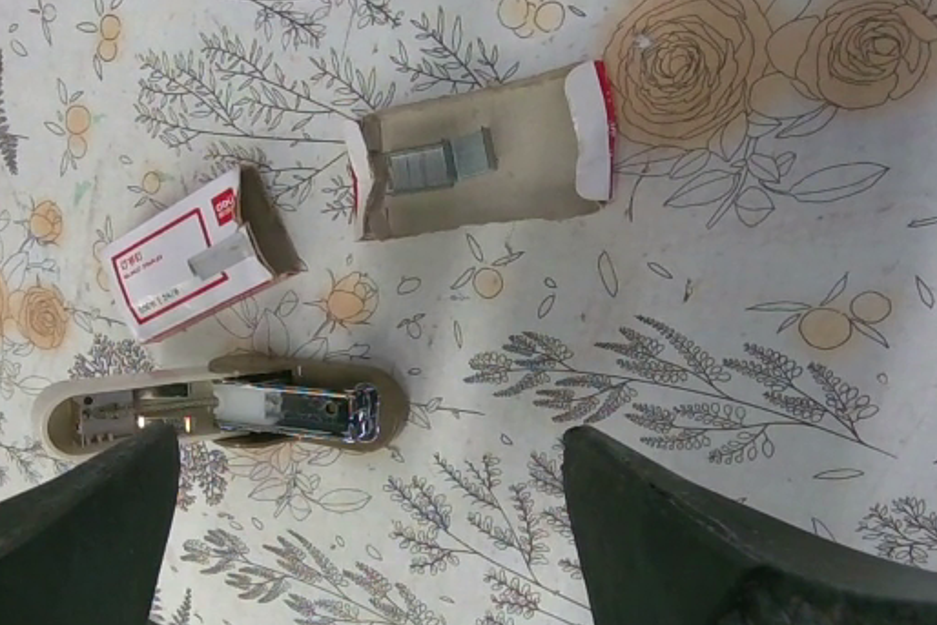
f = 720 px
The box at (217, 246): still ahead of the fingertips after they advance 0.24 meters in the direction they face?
nope
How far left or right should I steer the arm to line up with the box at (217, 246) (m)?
0.050 meters to the left
